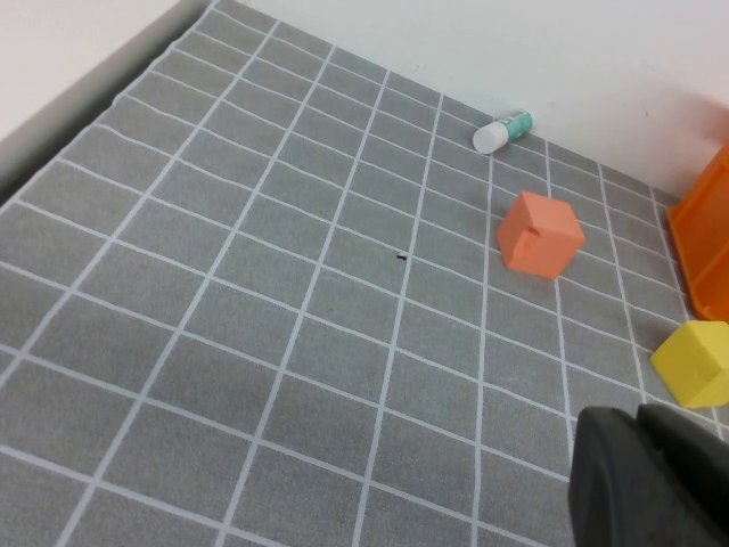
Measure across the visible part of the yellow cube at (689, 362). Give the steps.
Real size ≈ 4.8 cm
Opposite edges: (689, 321), (689, 407)
Size in the image = 407 - 321 = 86 px
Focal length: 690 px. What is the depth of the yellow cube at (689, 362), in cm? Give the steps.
Distance = focal length × real size / size in the image = 690 × 4.8 / 86 = 38.5 cm
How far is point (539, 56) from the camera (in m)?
0.55
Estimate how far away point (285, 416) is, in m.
0.29
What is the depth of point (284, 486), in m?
0.27
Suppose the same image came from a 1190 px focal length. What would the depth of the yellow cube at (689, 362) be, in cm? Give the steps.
Distance = focal length × real size / size in the image = 1190 × 4.8 / 86 = 66.4 cm
